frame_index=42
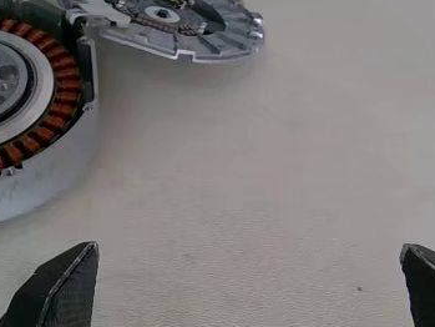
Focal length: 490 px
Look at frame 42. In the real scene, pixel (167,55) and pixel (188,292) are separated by 0.090 m, point to point.
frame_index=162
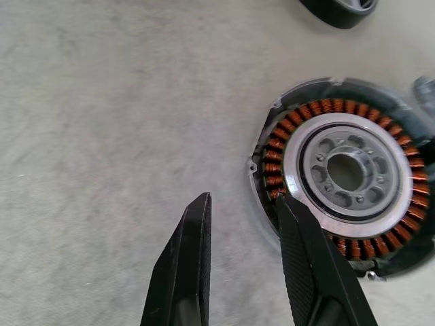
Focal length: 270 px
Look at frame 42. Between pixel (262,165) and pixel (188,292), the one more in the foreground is pixel (188,292).
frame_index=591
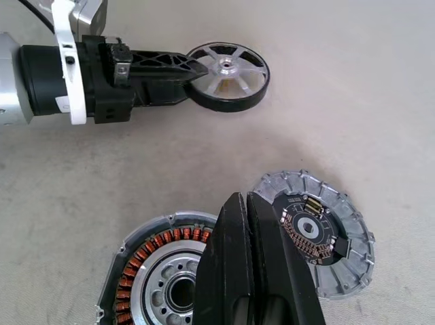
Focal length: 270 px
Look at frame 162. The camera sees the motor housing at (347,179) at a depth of 0.134 m.
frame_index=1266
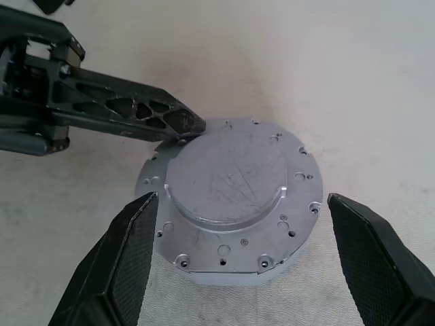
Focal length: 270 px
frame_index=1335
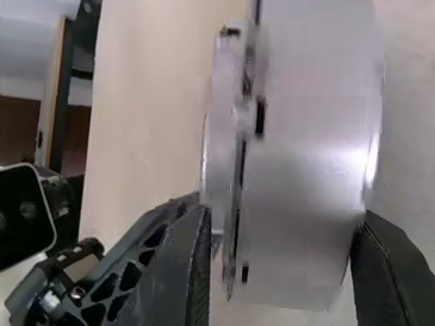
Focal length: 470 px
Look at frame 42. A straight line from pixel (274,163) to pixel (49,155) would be 0.087 m long.
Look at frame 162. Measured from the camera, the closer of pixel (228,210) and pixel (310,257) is pixel (310,257).
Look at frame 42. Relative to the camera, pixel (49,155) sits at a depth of 0.150 m.
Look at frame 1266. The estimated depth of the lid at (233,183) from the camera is 0.112 m.
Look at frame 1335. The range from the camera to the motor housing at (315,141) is 0.084 m.
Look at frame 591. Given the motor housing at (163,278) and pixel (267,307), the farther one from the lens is the motor housing at (163,278).
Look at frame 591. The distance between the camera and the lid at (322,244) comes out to 0.172 m.
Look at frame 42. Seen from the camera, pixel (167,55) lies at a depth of 0.190 m.
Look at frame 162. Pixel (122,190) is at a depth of 0.124 m.
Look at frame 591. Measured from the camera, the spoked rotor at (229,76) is 0.254 m away.
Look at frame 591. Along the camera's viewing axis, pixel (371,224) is 0.192 m out.
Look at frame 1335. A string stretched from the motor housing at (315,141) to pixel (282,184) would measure 0.010 m.
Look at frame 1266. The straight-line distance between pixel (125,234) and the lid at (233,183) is 0.051 m.
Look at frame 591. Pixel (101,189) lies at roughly 0.207 m from the camera.
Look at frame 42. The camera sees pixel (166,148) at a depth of 0.190 m.
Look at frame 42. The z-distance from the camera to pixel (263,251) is 0.170 m.
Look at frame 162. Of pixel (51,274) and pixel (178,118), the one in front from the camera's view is pixel (51,274).
